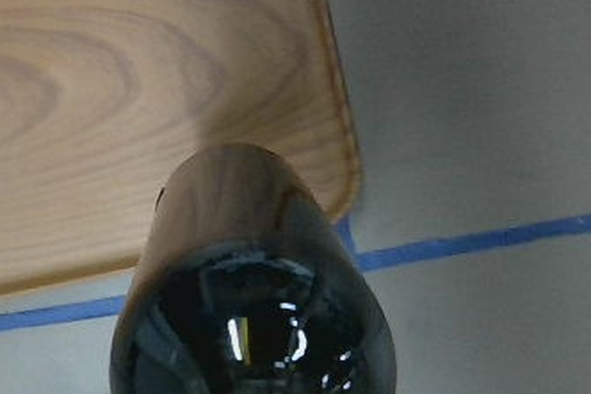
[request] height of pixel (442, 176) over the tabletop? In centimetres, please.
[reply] 0cm
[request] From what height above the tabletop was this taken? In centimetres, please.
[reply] 45cm
